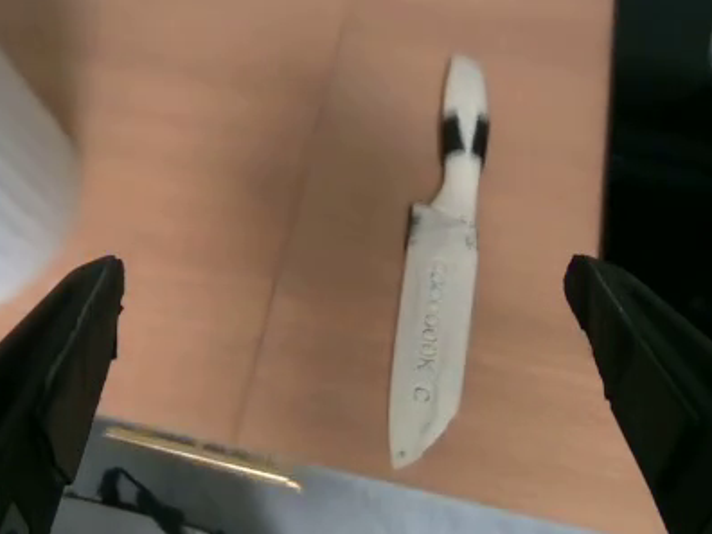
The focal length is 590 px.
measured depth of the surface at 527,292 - 34.9 cm
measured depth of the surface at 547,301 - 34.7 cm
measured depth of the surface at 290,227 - 35.8 cm
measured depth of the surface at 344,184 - 37.2 cm
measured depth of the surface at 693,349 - 9.8 cm
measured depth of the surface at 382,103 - 39.7 cm
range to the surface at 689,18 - 43.3 cm
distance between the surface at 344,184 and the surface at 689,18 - 27.6 cm
